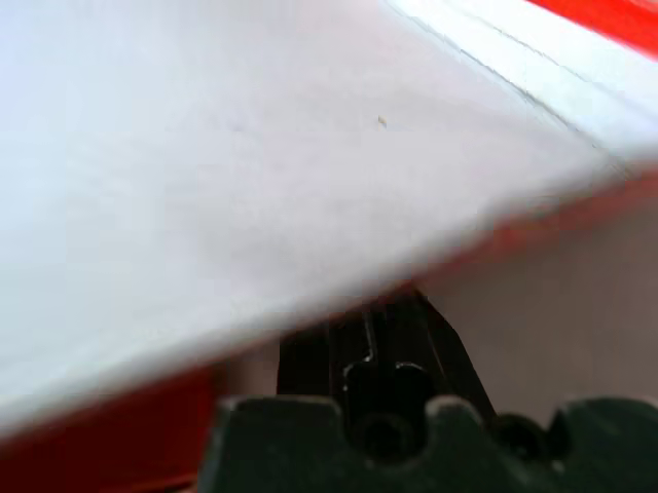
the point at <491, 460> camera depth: 51 mm
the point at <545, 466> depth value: 51 mm
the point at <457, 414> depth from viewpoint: 56 mm
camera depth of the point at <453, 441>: 53 mm
